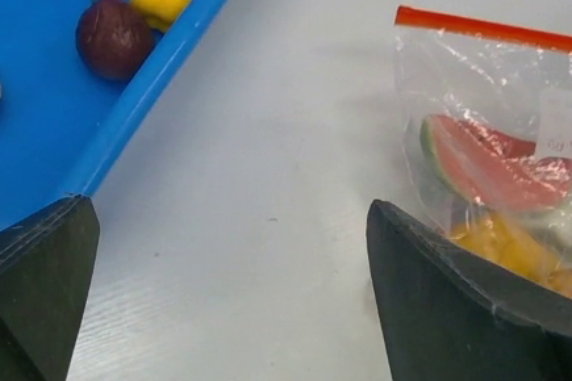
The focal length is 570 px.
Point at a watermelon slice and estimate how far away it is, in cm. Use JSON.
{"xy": [488, 168], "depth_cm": 41.3}
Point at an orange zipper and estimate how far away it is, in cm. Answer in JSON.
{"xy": [412, 17], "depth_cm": 39.7}
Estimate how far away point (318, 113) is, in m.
0.482
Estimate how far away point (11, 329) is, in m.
0.098
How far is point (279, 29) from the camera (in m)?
0.510
